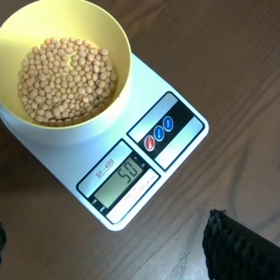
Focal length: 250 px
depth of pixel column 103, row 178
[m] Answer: About 0.247 metres
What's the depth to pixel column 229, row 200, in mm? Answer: About 281 millimetres
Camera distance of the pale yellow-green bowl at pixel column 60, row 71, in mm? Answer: About 239 millimetres
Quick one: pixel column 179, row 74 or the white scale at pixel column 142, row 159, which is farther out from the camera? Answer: Pixel column 179, row 74
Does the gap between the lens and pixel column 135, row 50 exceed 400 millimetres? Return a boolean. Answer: False
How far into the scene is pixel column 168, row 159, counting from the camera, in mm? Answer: About 266 millimetres
